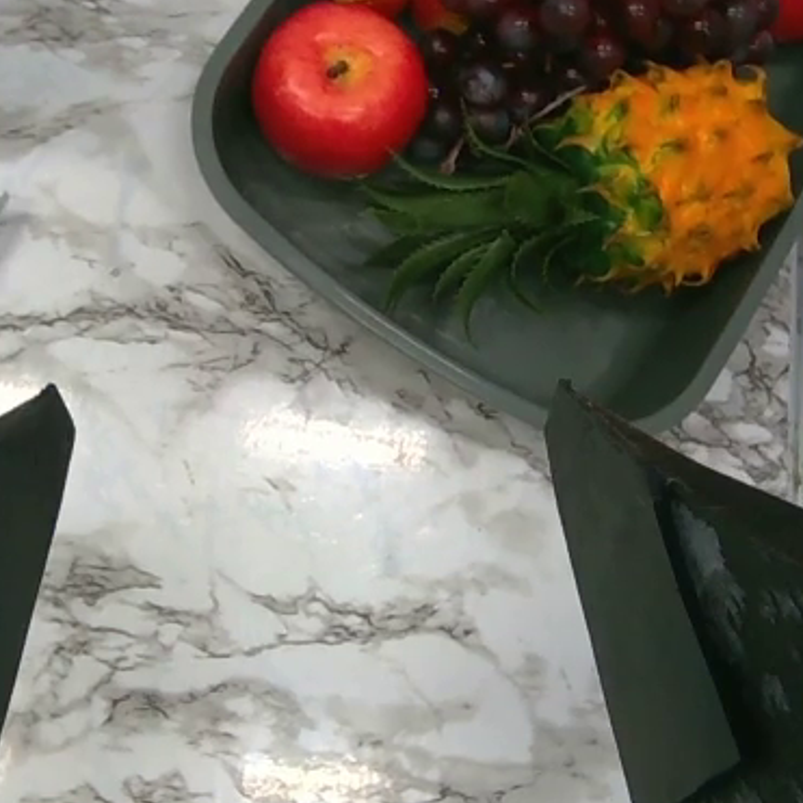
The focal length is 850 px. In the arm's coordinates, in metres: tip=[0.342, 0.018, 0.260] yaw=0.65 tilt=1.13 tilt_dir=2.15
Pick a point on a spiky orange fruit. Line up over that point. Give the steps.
Spiky orange fruit: at (691, 176)
Where the gripper would land: (255, 479)
Offset right in the image ≈ 0.168 m
Offset up in the image ≈ 0.112 m
Image right, in the arm's axes = (cos(yaw), sin(yaw)) = (cos(0.65), sin(0.65)) = (0.796, 0.605)
Image up, in the arm's axes = (-sin(yaw), cos(yaw)) = (-0.605, 0.796)
Move = offset right · image right + offset up · image up = 0.168 · (0.796, 0.605) + 0.112 · (-0.605, 0.796) = (0.066, 0.191) m
Target = tip + move = (0.342, 0.018) + (0.066, 0.191) = (0.408, 0.209) m
Distance to move = √(0.066² + 0.191²) = 0.202 m
Already lined up (within 0.02 m)? 0.202 ≥ 0.02, so no
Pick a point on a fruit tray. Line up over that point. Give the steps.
Fruit tray: at (615, 349)
Where the gripper would land: (255, 479)
Offset right in the image ≈ 0.173 m
Offset up in the image ≈ 0.059 m
Image right, in the arm's axes = (cos(yaw), sin(yaw)) = (cos(0.65), sin(0.65)) = (0.796, 0.605)
Image up, in the arm's axes = (-sin(yaw), cos(yaw)) = (-0.605, 0.796)
Move = offset right · image right + offset up · image up = 0.173 · (0.796, 0.605) + 0.059 · (-0.605, 0.796) = (0.102, 0.152) m
Target = tip + move = (0.342, 0.018) + (0.102, 0.152) = (0.444, 0.170) m
Distance to move = √(0.102² + 0.152²) = 0.183 m
Already lined up (within 0.02 m)? 0.183 ≥ 0.02, so no
